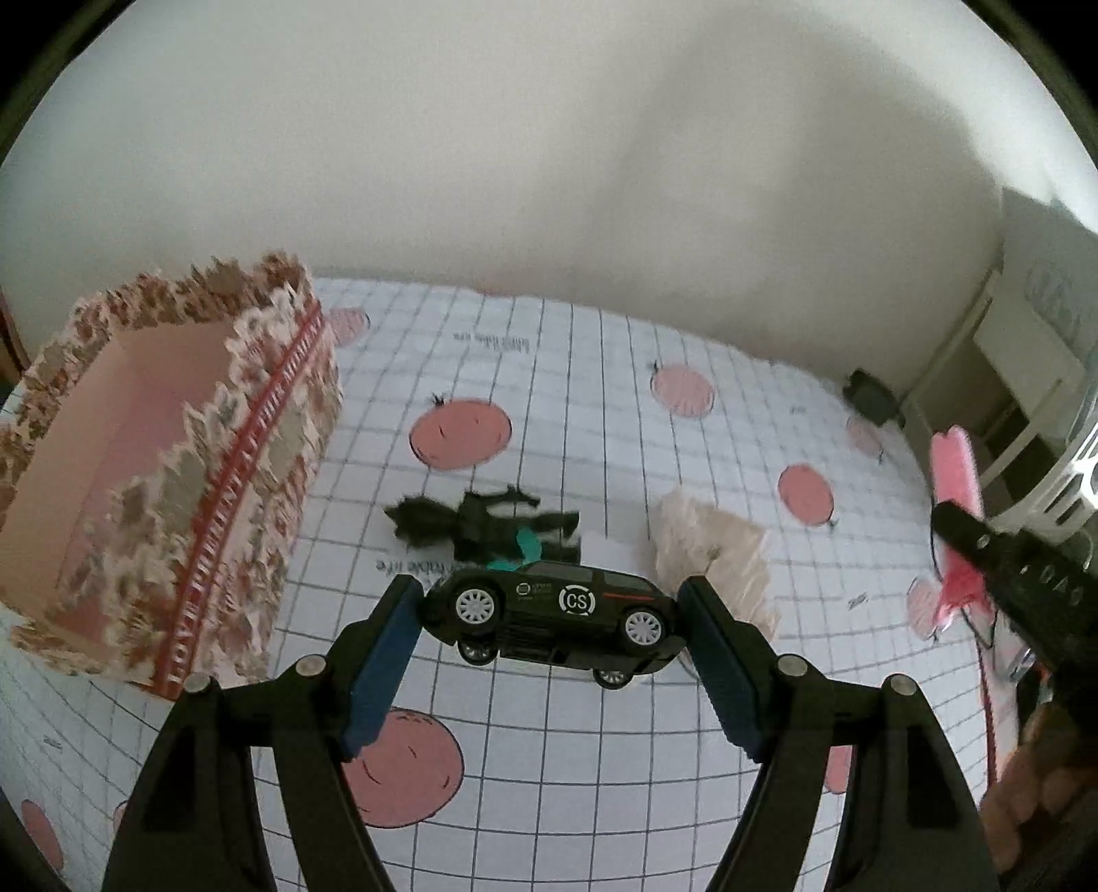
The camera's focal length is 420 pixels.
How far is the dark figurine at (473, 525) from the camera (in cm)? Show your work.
Real span ≈ 10.1 cm
Opposite edges: (396, 526), (578, 524)
Span in the image = √((578 − 396)² + (526 − 524)²) = 182 px
Distance from the camera = focal length × real span / span in the image = 420 × 10.1 / 182 = 23.3 cm
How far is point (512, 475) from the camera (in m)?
0.276
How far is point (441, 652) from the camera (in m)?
0.201
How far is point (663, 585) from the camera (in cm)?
21.4
